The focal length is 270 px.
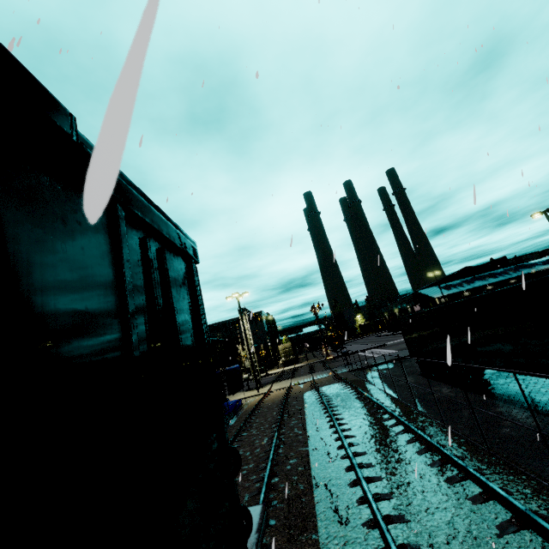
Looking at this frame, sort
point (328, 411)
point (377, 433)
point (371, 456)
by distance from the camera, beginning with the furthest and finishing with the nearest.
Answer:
point (328, 411)
point (377, 433)
point (371, 456)

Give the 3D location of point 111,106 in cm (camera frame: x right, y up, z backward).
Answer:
(-15, 16, -26)

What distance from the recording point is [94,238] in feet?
5.40

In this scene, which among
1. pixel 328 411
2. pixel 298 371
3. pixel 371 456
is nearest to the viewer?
pixel 371 456

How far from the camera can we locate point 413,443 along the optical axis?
7.70m

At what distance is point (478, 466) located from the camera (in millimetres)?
5926

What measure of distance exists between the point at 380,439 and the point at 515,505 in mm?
4557

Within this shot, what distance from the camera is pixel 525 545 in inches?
151

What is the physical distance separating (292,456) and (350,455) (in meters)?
2.45

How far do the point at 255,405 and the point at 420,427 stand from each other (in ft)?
40.7

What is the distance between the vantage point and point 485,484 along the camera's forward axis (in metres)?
5.05

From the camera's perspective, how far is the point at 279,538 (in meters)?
5.29

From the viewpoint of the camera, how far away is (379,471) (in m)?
6.76

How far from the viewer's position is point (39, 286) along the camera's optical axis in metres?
1.19

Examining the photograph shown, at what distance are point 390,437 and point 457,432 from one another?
1.84 meters

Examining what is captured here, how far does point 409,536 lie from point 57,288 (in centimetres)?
624

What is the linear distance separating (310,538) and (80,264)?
21.4 ft

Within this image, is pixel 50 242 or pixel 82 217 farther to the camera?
pixel 82 217

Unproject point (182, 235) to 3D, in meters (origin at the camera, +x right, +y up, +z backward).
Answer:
(-1.02, 0.43, -3.03)

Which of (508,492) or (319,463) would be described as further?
(319,463)

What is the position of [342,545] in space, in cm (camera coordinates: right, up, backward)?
(118, -472, -477)

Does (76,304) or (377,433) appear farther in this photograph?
(377,433)

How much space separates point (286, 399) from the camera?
735 inches
